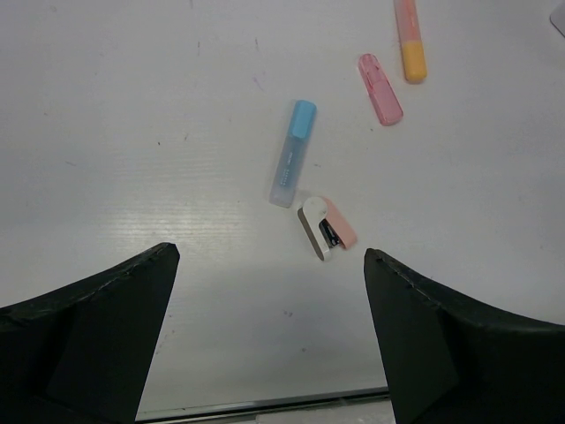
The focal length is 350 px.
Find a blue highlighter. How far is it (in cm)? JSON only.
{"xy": [291, 161], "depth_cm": 36.3}
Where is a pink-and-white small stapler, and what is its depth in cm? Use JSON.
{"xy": [328, 230], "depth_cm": 34.9}
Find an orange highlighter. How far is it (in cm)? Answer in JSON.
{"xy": [407, 18], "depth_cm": 40.0}
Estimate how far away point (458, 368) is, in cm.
6.9
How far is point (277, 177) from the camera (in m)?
0.364
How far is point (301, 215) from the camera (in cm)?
35.5
